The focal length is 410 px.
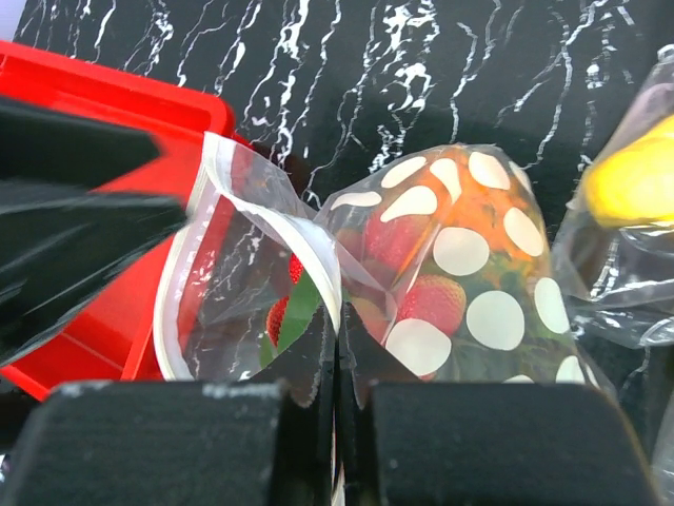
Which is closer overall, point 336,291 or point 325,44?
point 336,291

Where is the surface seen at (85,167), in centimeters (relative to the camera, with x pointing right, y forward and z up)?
(-11.1, 17.8, 3.9)

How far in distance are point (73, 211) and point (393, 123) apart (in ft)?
0.909

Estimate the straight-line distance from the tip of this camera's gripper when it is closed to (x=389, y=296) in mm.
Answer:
50

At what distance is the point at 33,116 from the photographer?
15.7 cm

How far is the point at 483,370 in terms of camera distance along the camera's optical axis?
18.2 cm

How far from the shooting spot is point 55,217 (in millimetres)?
129

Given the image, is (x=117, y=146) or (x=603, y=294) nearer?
(x=117, y=146)

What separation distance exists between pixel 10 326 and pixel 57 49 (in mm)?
519

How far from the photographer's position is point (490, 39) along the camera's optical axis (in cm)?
33.4

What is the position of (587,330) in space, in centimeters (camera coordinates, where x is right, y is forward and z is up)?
(17.7, 29.4, -5.2)

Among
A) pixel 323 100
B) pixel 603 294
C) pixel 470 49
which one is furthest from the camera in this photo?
pixel 323 100

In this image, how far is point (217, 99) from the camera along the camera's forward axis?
319 millimetres

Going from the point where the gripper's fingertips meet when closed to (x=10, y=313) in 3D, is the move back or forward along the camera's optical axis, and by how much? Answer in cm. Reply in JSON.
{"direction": "back", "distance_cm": 1.8}

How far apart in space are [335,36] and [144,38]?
0.755ft

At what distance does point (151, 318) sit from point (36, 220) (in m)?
0.212

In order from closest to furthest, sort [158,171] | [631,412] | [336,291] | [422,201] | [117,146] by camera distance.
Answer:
[336,291] < [117,146] < [422,201] < [631,412] < [158,171]

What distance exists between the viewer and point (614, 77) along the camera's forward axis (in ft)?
0.995

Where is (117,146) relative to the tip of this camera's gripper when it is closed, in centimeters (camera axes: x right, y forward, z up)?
(-9.6, 3.0, 6.8)

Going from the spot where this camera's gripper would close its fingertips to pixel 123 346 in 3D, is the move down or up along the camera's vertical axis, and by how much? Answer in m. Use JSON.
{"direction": "down", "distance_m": 0.072}

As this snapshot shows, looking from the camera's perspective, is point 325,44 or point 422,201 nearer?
point 422,201

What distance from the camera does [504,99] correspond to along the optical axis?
32.7 centimetres

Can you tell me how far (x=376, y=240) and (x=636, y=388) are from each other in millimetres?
224

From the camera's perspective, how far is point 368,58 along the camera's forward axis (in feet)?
1.206

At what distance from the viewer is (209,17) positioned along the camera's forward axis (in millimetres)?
429

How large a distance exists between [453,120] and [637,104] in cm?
12.6

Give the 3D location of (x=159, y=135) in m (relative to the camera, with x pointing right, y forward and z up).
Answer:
(-0.193, 0.435, 0.129)
